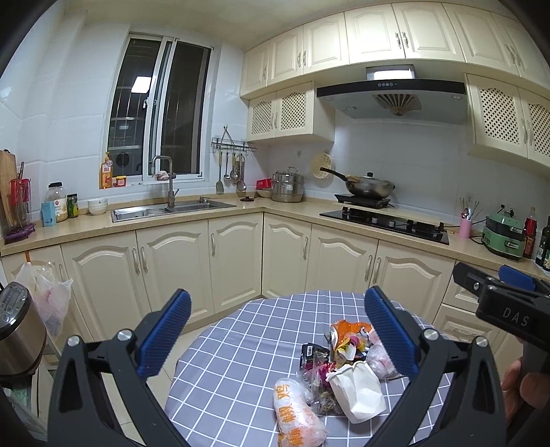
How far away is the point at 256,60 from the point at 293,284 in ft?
6.510

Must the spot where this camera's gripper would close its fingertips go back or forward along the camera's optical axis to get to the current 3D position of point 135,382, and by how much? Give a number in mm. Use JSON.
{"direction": "back", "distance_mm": 88}

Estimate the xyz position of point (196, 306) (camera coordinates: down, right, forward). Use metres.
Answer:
(0.503, -0.522, 1.251)

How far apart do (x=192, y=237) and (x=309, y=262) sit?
0.714 metres

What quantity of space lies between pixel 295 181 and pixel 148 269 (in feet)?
4.266

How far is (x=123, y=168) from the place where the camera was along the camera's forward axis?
4.276ft

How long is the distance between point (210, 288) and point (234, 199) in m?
0.774

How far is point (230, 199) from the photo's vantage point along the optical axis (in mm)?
1787

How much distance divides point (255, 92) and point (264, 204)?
1065mm

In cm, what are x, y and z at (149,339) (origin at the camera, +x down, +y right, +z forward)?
(4.4, -5.1, 6.6)

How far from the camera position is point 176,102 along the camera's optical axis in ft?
4.731

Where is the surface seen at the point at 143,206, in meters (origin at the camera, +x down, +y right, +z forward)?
(-0.167, -0.961, 1.306)

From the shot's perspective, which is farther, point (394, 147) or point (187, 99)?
point (187, 99)

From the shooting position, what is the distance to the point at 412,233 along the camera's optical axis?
3.079ft

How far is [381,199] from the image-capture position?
1.189 metres

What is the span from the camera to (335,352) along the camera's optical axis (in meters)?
0.283

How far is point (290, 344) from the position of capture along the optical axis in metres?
0.374

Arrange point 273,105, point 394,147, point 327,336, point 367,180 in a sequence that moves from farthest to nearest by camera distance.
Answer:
point 273,105 → point 394,147 → point 367,180 → point 327,336

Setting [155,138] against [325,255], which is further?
[155,138]

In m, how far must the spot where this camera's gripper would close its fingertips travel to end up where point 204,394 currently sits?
0.269

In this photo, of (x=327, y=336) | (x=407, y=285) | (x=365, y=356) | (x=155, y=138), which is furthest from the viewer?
(x=155, y=138)

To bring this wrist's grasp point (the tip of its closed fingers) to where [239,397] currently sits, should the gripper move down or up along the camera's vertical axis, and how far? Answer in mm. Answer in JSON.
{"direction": "down", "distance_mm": 220}

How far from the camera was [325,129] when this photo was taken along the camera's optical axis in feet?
4.989

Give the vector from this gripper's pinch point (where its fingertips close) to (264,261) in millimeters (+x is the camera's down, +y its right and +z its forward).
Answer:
(198, -93, 1437)

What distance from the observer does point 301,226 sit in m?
1.288

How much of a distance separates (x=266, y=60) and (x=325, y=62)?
0.659 m

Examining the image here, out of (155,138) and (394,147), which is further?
(155,138)
